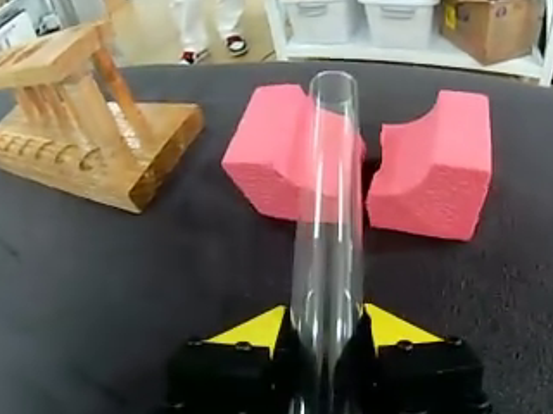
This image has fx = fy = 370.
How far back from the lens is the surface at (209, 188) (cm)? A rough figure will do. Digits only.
17
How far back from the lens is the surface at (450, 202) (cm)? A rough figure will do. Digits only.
11
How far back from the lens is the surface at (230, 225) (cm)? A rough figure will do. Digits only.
16
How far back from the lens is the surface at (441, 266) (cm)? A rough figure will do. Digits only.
12
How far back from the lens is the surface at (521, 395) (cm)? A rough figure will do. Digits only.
8
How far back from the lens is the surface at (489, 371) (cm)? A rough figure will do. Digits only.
9
